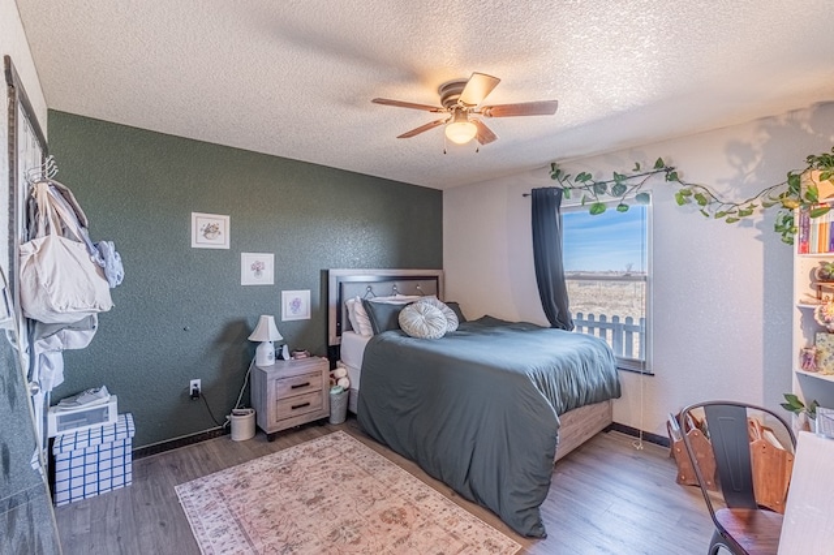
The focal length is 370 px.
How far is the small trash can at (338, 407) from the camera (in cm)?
336.7
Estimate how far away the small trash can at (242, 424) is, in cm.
300.2
